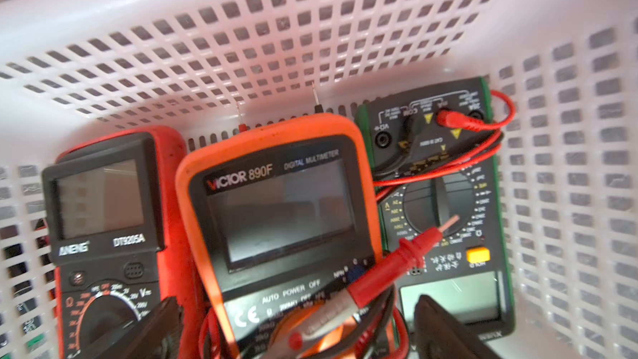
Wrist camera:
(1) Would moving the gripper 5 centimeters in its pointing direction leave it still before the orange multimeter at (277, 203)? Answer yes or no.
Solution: No
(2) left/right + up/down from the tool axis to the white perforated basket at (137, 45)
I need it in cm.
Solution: left: 7.5 and up: 8.8
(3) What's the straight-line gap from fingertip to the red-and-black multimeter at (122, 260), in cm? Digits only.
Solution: 9.9
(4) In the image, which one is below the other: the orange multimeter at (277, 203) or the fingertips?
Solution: The fingertips
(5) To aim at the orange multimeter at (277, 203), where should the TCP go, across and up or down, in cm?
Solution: left: 0.8 and up: 3.2
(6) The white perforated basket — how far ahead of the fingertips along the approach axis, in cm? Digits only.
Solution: 6.4
